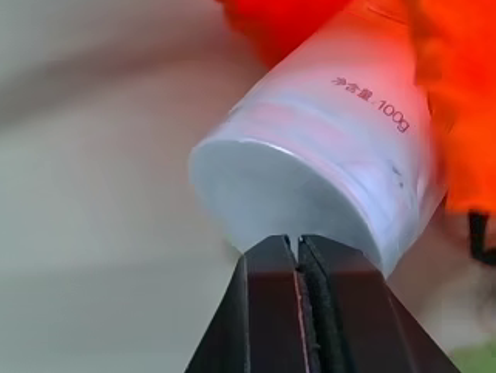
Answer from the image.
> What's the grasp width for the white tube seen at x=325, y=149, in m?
0.046 metres.
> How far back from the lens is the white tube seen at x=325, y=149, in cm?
10.2 centimetres.
